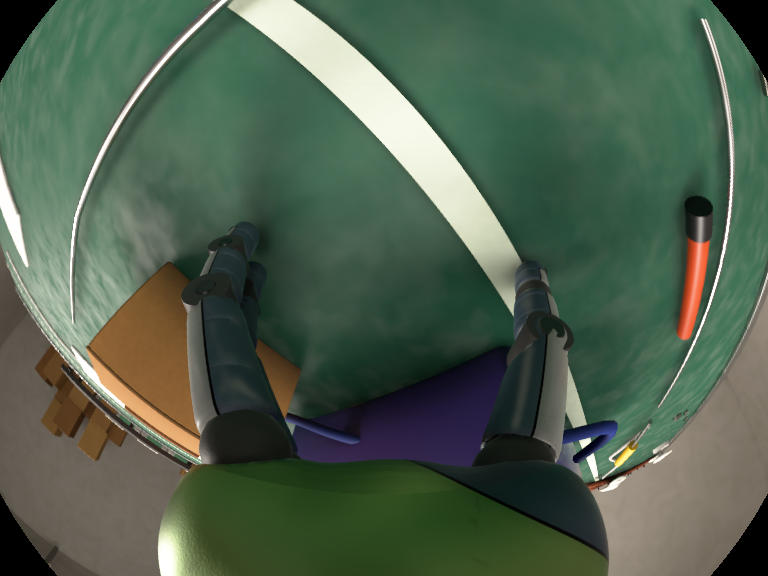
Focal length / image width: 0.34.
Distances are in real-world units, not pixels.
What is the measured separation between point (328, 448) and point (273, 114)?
0.818ft

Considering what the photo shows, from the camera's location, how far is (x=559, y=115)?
3.22 inches

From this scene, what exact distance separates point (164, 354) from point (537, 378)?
18.7cm

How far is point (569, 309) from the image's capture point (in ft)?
0.475

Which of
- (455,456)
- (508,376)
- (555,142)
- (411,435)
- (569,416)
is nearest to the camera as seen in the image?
(508,376)

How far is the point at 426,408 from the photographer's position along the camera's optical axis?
0.169 metres

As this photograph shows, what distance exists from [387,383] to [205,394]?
6.97 inches

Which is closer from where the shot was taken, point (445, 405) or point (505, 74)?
point (505, 74)

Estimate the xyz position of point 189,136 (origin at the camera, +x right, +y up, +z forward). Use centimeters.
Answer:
(-10.6, 8.2, 9.8)

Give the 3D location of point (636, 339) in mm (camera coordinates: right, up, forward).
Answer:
(231, -47, 158)

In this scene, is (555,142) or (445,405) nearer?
(555,142)

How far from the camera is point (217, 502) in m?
0.022

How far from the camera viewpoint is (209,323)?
0.179ft

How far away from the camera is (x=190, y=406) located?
4.59 inches

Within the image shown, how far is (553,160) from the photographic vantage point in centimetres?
9.5

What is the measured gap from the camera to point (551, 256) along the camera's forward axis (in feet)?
0.409

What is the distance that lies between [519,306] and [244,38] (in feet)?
0.574

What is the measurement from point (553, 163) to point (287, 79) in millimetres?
127

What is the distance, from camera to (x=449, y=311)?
153 mm

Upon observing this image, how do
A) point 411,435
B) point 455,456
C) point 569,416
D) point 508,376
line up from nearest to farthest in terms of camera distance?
point 508,376, point 455,456, point 411,435, point 569,416

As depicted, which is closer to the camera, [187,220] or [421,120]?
[421,120]

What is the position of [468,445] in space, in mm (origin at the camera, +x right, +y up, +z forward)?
(49, -91, 127)

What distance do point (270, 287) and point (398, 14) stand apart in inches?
6.39
